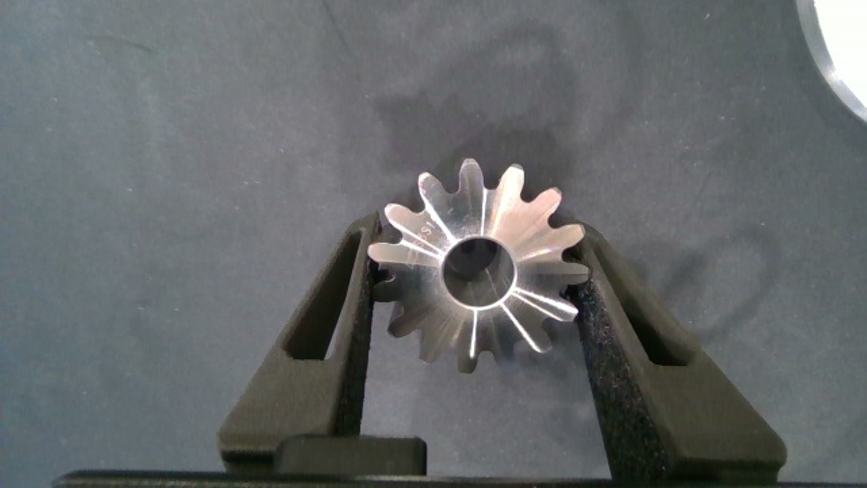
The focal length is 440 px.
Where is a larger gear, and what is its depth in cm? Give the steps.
Location: (501, 300)
Opposite edges: (459, 189), (504, 354)
Span in pixels = sqrt((504 - 459)**2 + (354 - 189)**2) = 171 px
Real span ~ 4.0 cm
Distance from the camera = focal length * real span / span in pixels = 440 * 4.0 / 171 = 10.3 cm
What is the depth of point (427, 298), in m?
0.101
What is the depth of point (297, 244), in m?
0.160
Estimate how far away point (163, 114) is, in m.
0.150
